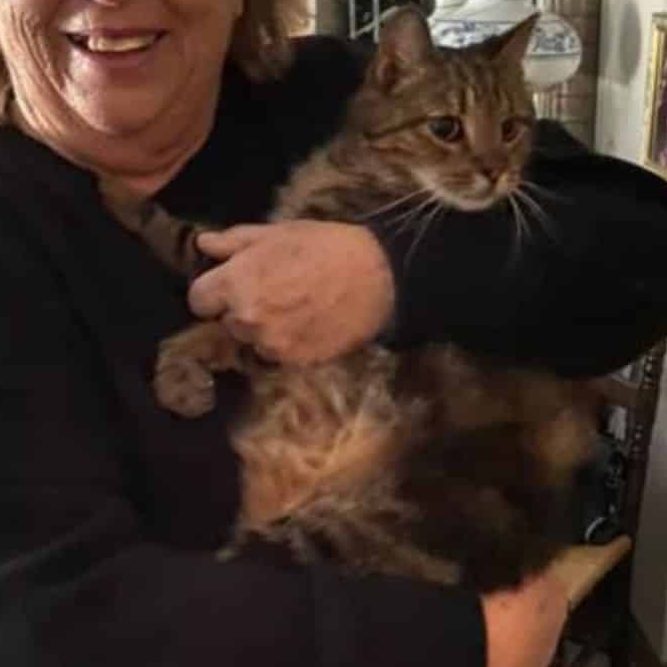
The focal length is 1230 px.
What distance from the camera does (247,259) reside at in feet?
2.75

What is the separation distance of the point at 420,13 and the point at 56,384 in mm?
594

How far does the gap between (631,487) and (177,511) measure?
5.11 feet

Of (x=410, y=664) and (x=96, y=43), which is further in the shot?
(x=96, y=43)

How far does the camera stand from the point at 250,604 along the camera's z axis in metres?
0.67

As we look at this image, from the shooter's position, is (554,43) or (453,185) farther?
(554,43)

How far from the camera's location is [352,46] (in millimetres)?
1140

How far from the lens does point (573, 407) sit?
96cm

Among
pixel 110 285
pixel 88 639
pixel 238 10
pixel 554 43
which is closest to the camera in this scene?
pixel 88 639

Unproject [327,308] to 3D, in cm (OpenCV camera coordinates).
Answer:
(0, -2, 85)

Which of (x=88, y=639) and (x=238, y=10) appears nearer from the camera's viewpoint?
(x=88, y=639)

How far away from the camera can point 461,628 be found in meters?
0.72

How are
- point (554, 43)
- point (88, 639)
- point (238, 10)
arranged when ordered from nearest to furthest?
point (88, 639), point (238, 10), point (554, 43)

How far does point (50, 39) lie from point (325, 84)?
0.31 metres

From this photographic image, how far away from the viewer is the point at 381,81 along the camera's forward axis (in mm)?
1117

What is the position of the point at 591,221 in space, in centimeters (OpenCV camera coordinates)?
(19, -8, 91)

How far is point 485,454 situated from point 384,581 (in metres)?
0.19

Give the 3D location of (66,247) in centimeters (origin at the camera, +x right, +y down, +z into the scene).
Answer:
(-17, -6, 79)

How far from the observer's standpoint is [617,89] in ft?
9.07

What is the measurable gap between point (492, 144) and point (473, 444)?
327 mm

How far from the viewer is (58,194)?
32.0 inches

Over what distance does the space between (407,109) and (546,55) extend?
4.83ft

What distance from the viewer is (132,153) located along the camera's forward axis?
0.90 meters
